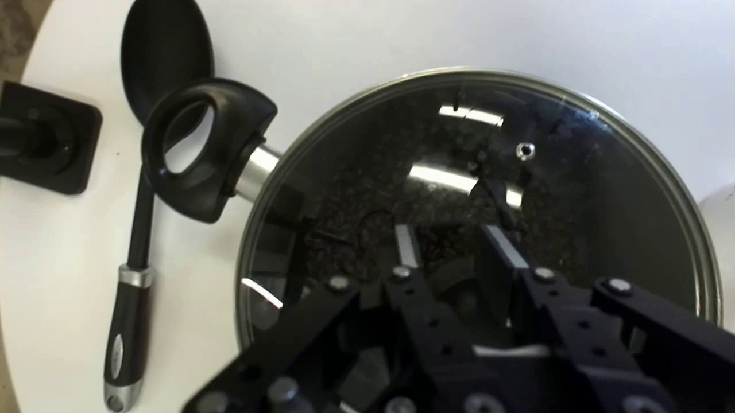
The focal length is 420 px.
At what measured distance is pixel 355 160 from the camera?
23.5cm

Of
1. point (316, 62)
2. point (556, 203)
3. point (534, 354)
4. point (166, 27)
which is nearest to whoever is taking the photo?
point (534, 354)

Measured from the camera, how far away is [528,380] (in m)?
0.09

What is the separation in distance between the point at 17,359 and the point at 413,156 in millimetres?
386

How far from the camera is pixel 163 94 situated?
31.2 cm

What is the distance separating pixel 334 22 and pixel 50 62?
0.769 ft

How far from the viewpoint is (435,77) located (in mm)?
226

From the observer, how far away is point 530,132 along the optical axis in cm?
22.6

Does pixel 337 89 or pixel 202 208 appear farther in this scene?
pixel 337 89

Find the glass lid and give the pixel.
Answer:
(476, 149)

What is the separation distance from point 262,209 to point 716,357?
0.643 feet

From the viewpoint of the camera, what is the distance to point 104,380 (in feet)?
1.11

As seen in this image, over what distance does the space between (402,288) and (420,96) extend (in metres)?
0.14

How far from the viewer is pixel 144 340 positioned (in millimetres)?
347

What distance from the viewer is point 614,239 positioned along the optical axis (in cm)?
22.5

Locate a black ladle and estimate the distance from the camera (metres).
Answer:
[140,229], 0.326 metres

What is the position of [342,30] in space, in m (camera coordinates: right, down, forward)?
(-0.021, -0.138, 0.327)

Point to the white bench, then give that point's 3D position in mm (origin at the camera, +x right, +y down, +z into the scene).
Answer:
(322, 45), at (-36, -127, 329)

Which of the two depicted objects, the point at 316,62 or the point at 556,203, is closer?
the point at 556,203

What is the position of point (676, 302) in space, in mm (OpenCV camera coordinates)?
(158, 49, 216)
